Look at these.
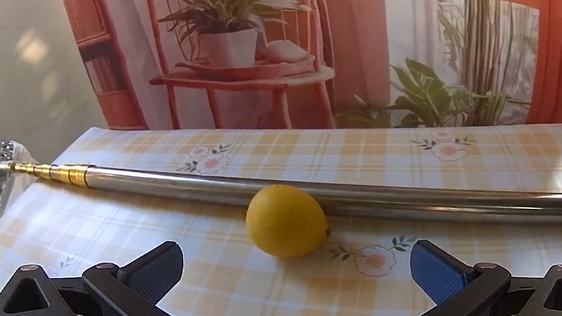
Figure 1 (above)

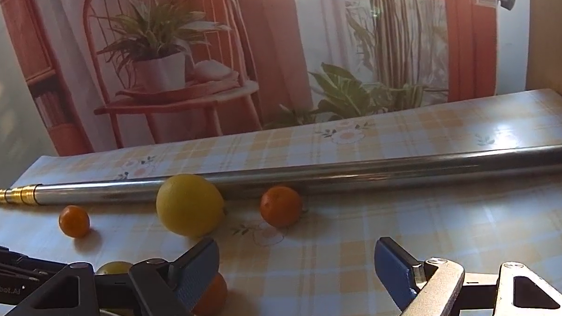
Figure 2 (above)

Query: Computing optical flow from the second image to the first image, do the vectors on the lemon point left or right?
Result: right
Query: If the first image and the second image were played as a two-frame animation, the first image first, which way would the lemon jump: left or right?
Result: left
